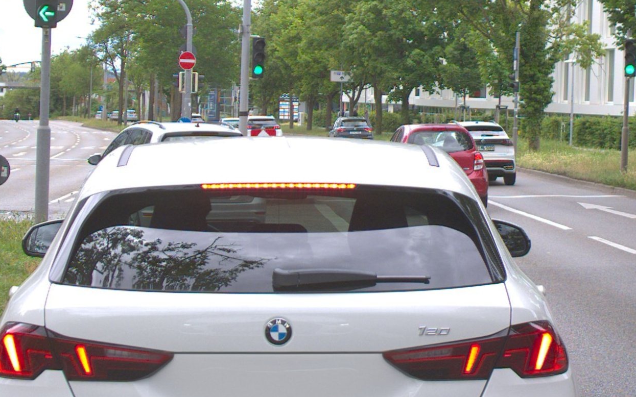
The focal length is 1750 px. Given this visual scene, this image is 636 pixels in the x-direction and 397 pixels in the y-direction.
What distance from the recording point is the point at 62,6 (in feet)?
67.1

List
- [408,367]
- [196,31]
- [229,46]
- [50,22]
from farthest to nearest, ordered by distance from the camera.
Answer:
[229,46] > [196,31] > [50,22] > [408,367]

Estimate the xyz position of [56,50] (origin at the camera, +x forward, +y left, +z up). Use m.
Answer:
(20.66, 3.09, 1.74)

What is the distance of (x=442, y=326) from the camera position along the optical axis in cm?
465

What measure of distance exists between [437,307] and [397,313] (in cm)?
11

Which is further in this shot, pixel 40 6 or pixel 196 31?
pixel 196 31

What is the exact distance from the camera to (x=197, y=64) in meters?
56.6

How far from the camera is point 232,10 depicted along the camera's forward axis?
6322 cm

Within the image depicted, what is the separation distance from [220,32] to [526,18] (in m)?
11.1

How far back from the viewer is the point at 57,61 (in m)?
20.6

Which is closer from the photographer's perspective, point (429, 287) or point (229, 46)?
point (429, 287)

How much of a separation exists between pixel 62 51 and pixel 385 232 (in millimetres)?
16500

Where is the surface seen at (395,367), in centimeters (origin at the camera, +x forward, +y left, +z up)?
(461, -20, -44)

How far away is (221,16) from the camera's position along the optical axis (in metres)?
63.9

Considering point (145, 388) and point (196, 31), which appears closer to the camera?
point (145, 388)

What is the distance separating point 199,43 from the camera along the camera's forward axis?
62.6m

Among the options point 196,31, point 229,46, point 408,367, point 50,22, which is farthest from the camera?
point 229,46

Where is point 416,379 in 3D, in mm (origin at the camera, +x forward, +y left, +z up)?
(4577, -258, -469)

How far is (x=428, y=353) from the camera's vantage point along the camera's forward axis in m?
4.65

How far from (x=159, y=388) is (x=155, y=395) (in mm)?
53

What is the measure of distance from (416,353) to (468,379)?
0.52ft

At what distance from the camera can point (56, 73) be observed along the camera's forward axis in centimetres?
2075

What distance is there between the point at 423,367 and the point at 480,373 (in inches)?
6.8
